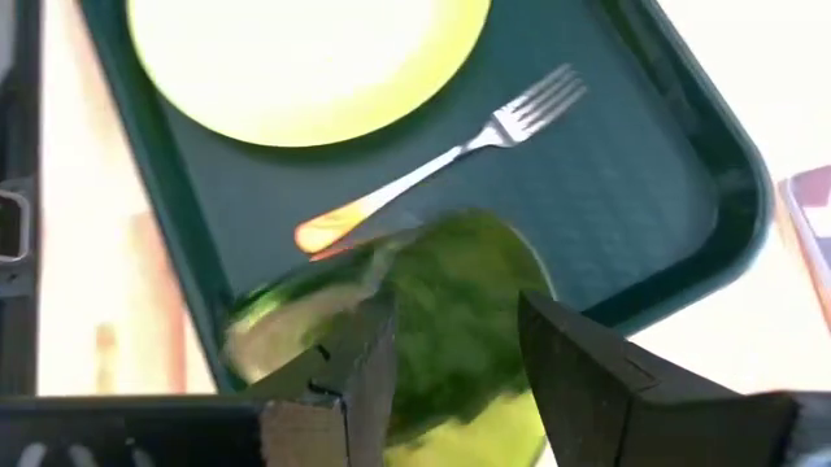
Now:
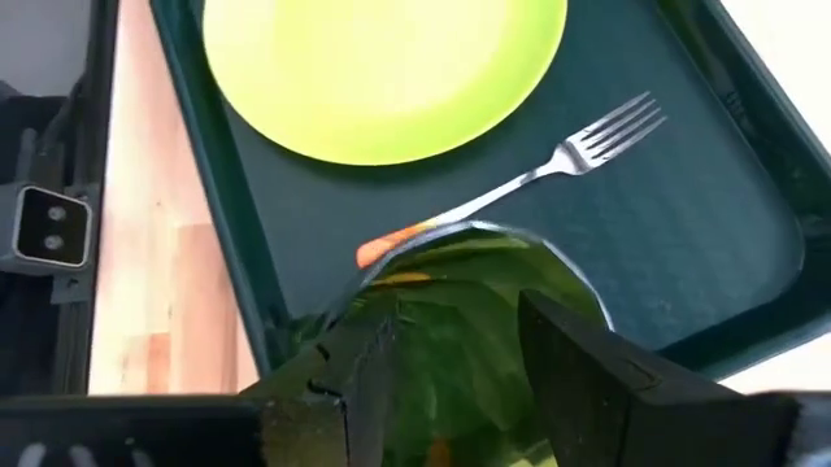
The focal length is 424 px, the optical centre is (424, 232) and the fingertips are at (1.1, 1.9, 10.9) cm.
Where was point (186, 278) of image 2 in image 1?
[128, 266]
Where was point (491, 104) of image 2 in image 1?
[423, 82]
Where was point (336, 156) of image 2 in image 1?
[273, 140]
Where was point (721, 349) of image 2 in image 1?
[640, 305]
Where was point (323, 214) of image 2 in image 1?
[263, 197]
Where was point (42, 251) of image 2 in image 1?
out of view
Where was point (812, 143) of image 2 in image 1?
[722, 108]
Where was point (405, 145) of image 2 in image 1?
[343, 125]
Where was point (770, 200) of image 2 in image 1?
[689, 164]
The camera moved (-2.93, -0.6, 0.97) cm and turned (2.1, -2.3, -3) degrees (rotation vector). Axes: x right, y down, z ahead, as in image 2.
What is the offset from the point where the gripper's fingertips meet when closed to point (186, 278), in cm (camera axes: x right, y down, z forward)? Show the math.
In image 1: (128, 266)
Lens distortion: small
With the camera's turn undone = (128, 266) rotated by (-2.1, 2.3, 3) degrees = (150, 266)
Disparity in x = 150 - 186 = -36 px
Pixels from centre = 150 - 424 = -274 px
Depth = (focal length * move right - pixels from centre * move ahead) / disparity = (424 * (-2.93) - (-274) * 0.97) / (-36) = (-1242.32 - (-265.78)) / (-36) = -976.54 / (-36) = 27.1 cm
Right of the camera: about -15.4 cm
Down from the camera: about 2.9 cm
From the fingertips = (right, down, depth) - fingertips = (-15.4, 2.9, 27.1) - (1.1, 1.9, 10.9) = (-16.5, 1.0, 16.2) cm
Is that point where the fingertips would close? no
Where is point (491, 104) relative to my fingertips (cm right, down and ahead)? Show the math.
In image 1: (423, 82)
Lens distortion: small
With the camera's turn undone = (423, 82) rotated by (-2.1, 2.3, 3) degrees = (447, 100)
Disparity in x = 447 - 491 = -44 px
Pixels from centre = 447 - 424 = 23 px
Depth = (focal length * move right - pixels from centre * move ahead) / disparity = (424 * (-2.93) - 23 * 0.97) / (-44) = (-1242.32 - 22.31) / (-44) = -1264.63 / (-44) = 28.7 cm
Right of the camera = (x - centre x) * depth / focal length = (491 - 424) * 28.7 / 424 = 4.5 cm
Down from the camera = (y - centre y) * depth / focal length = (104 - 232) * 28.7 / 424 = -8.7 cm
From the fingertips = (right, down, depth) - fingertips = (4.5, -8.7, 28.7) - (1.1, 1.9, 10.9) = (3.4, -10.6, 17.8) cm
Is that point where the fingertips would close? no
